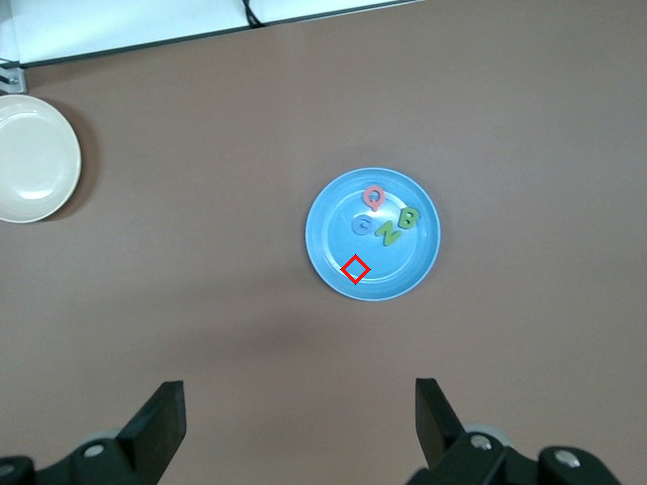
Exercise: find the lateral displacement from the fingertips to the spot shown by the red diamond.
right by 60 millimeters
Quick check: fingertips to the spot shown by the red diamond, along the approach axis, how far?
approximately 435 millimeters
